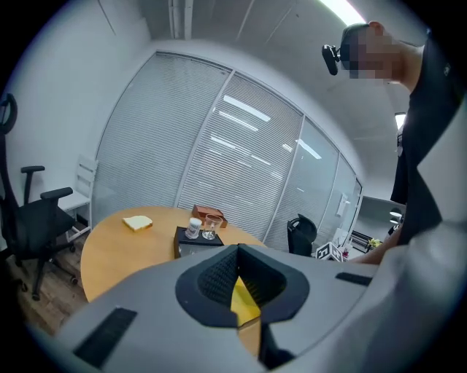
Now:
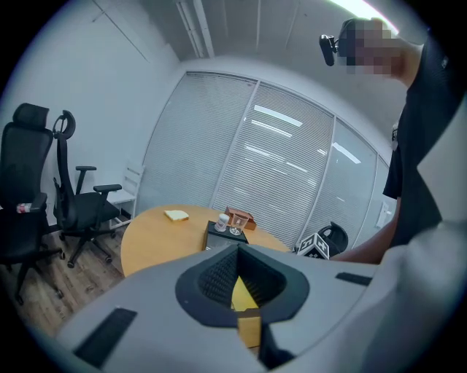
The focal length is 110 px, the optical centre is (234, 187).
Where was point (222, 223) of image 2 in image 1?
[194, 229]
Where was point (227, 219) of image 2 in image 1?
[199, 224]
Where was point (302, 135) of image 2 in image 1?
[268, 130]
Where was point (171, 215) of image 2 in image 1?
[131, 223]
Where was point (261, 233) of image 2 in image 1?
[232, 229]
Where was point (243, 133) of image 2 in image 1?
[210, 123]
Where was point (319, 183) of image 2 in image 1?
[285, 176]
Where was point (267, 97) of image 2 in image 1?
[238, 89]
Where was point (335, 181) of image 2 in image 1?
[299, 175]
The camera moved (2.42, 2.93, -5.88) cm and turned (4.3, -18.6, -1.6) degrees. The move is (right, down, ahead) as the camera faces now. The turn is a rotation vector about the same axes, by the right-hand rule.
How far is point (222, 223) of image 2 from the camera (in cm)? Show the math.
Match in image 1: (194, 229)
Lens distortion: small
Corrected for the turn = (194, 229) rotated by (-4.3, 18.6, 1.6) degrees = (230, 235)
Disparity in y = 235 - 223 = 12 px
Pixels from centre = 235 - 187 = 48 px
Depth = (focal length * move down - pixels from centre * move ahead) / disparity = (110 * 2.93 - 48 * (-5.88)) / 12 = (322.3 - (-282.24)) / 12 = 604.54 / 12 = 50.4 cm
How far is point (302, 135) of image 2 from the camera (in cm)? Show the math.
Match in image 1: (268, 130)
Lens distortion: too large to triangulate
Depth by eye ~ 108.1 cm
